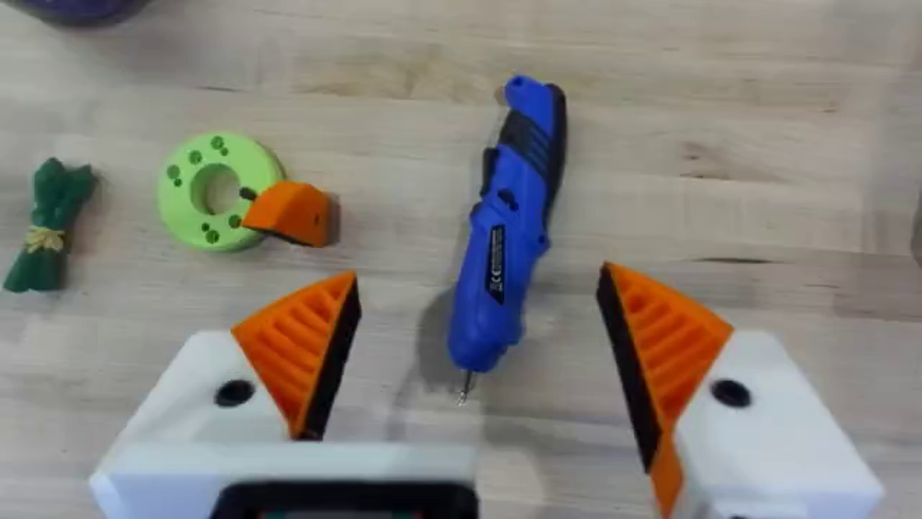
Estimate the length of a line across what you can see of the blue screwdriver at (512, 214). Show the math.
Actual span: about 20.1 cm
Edges: (480, 373), (539, 82)
Span in the image = sqrt((539 - 480)^2 + (373 - 82)^2) = 297 px
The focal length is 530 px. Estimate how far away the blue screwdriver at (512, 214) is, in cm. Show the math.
Depth = focal length * actual span / span in the image = 530 * 20.1 / 297 = 35.9 cm
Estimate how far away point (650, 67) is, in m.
0.396
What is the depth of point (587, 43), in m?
0.401
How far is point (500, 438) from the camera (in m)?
0.370
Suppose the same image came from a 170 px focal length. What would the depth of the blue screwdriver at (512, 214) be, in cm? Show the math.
Depth = focal length * actual span / span in the image = 170 * 20.1 / 297 = 11.5 cm
